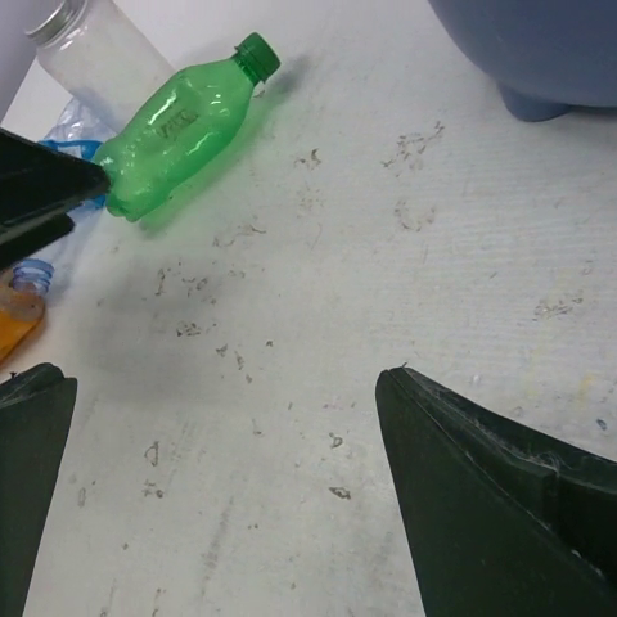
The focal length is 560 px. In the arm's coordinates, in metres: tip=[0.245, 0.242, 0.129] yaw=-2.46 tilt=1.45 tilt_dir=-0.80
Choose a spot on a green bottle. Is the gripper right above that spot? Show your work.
Green bottle: pixel (180, 129)
Where the gripper would land: (400, 477)
Offset right in the picture ≈ -0.095 m
Offset up in the picture ≈ 0.229 m
Picture right, in the arm's axes = (cos(yaw), sin(yaw)) = (cos(-2.46), sin(-2.46)) = (-0.777, -0.630)
Picture up, in the arm's axes = (-sin(yaw), cos(yaw)) = (0.630, -0.777)
Move = offset right · picture right + offset up · picture up = -0.095 · (-0.777, -0.630) + 0.229 · (0.630, -0.777) = (0.218, -0.118) m
Target = tip + move = (0.245, 0.242) + (0.218, -0.118) = (0.463, 0.124) m
Distance to move = √(0.218² + (-0.118)²) = 0.248 m
Lined up (within 0.02 m)? 0.248 ≥ 0.02, so no
